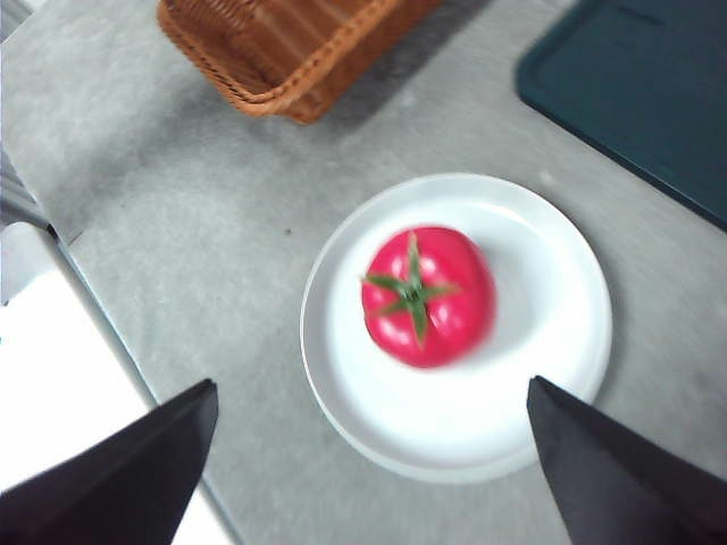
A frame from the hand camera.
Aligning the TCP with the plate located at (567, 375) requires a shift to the right.
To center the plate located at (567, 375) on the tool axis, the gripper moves 10.8 centimeters to the right and 8.5 centimeters down.
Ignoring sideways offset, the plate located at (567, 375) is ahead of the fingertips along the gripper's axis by 14.1 centimeters.
